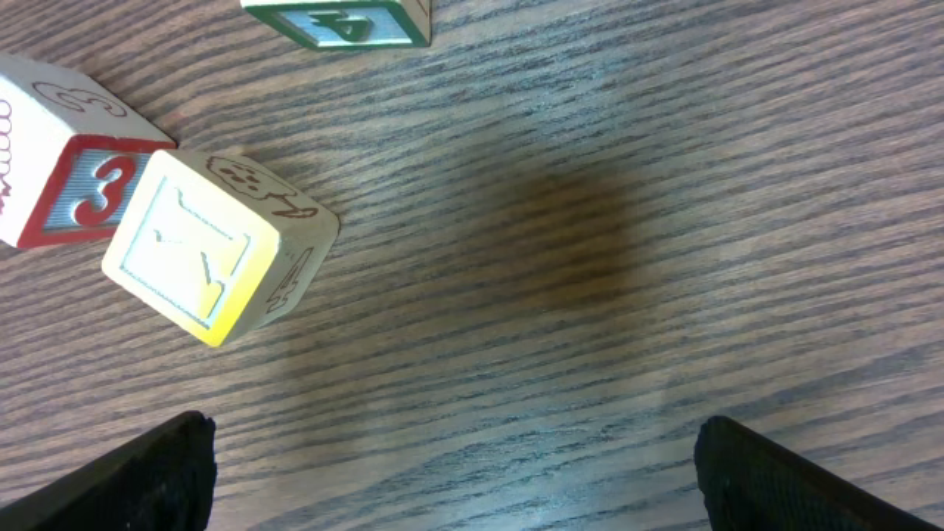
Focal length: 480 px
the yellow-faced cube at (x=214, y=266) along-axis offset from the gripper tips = 13 mm
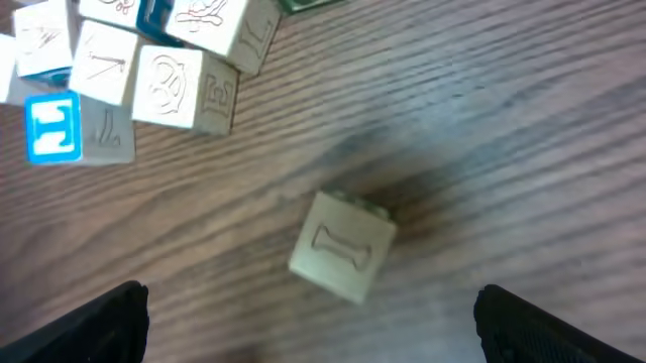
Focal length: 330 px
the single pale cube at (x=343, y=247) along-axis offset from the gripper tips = 21 mm
